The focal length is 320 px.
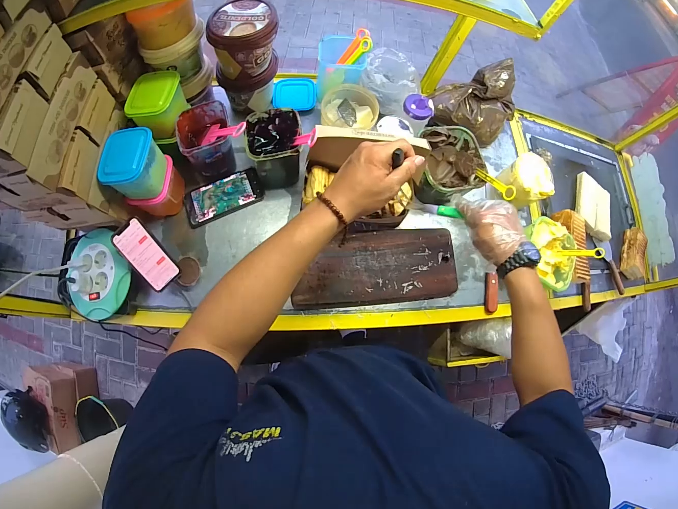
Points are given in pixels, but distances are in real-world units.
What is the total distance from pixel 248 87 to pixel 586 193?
96.6 cm

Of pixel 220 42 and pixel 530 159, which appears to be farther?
pixel 530 159

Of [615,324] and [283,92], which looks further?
[615,324]

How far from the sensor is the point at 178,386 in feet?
0.832

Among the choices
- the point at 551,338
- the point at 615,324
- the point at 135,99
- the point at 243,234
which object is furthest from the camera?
the point at 615,324

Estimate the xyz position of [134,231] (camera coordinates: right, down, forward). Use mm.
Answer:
(-365, -39, 474)

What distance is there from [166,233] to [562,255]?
858mm

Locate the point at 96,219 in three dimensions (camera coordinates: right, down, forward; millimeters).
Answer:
(-456, -64, 454)

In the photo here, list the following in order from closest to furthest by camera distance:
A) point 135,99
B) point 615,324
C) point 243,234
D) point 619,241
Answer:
point 135,99 < point 243,234 < point 619,241 < point 615,324

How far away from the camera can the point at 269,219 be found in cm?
61.5

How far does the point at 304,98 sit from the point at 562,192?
768 mm

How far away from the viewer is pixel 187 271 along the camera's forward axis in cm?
55.5

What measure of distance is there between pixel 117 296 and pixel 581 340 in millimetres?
2190

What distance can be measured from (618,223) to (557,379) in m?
0.850

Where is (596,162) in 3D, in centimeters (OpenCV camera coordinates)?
(90.7, -33.0, 80.0)

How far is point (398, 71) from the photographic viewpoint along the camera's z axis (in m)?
0.643

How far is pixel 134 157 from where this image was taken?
0.395 metres

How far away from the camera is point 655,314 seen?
1.773 m

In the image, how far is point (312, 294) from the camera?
58.6cm

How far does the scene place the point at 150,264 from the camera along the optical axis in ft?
1.646

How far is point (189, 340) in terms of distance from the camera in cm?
29.4

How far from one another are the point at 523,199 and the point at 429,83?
360 mm

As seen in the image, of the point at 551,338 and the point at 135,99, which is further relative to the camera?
the point at 135,99
